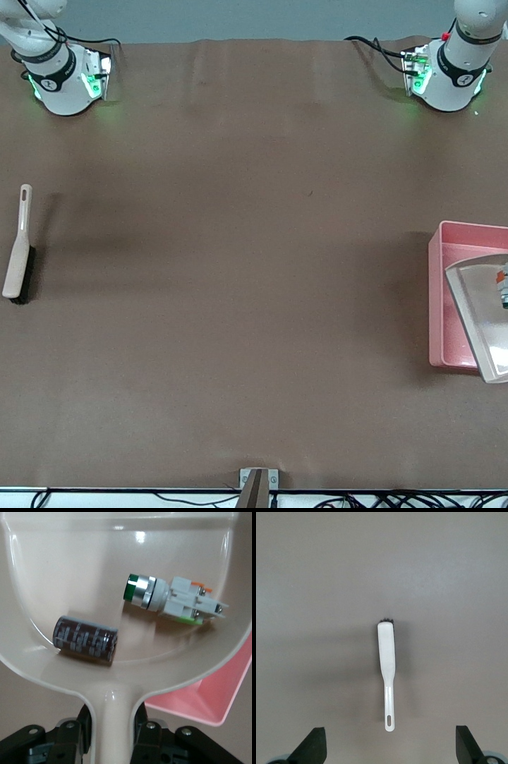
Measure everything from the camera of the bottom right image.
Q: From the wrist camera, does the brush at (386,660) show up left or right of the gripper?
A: Left.
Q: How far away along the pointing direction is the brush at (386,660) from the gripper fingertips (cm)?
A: 40.9 cm.
